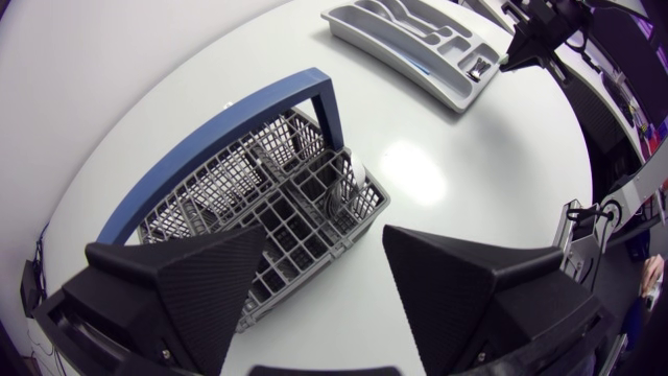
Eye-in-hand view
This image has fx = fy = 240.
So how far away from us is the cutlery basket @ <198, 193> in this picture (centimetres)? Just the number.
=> 20.8
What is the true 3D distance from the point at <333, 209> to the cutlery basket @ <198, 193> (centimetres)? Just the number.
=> 13.2
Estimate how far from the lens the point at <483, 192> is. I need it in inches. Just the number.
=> 12.0
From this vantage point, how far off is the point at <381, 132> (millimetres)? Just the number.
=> 360
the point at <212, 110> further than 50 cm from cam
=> No.
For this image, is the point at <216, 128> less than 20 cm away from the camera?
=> Yes.
